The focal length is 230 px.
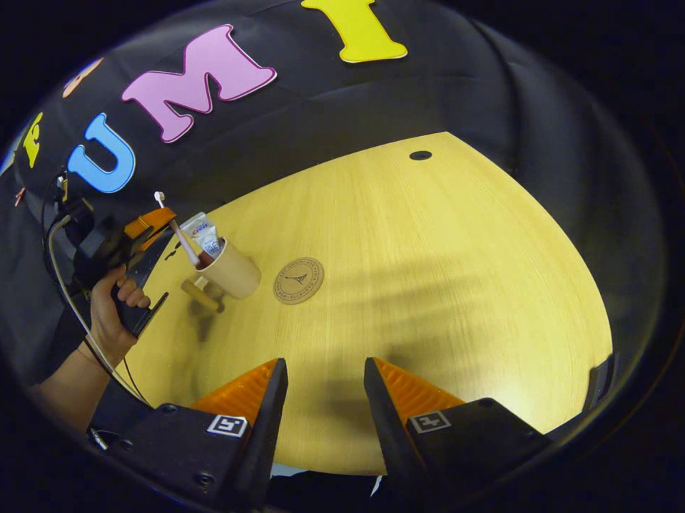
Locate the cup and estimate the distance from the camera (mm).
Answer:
(230, 271), 333 mm

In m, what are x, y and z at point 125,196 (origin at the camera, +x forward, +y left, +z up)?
(0.529, 0.777, 0.266)

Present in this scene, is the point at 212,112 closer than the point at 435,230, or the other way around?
the point at 435,230

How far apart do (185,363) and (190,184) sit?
2.009 feet

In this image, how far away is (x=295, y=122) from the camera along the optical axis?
19.18 inches

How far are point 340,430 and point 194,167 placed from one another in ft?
2.539

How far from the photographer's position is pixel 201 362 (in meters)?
0.301

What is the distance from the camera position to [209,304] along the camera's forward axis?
329mm

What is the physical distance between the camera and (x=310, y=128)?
1.686ft

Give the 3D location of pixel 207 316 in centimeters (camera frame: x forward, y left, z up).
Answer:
(37.5, 25.9, -13.3)

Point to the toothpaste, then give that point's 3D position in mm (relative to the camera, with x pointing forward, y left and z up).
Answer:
[205,235], at (314, 213, 39)

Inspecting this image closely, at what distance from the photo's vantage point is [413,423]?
6.4 cm

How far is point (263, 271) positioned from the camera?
400 mm

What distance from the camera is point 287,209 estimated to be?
0.522m

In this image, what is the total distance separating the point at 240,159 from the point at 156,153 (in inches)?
10.79

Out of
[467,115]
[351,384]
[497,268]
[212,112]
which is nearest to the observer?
[351,384]

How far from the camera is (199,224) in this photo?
0.299 metres

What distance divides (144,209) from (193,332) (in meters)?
0.657

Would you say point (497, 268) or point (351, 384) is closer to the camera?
point (351, 384)
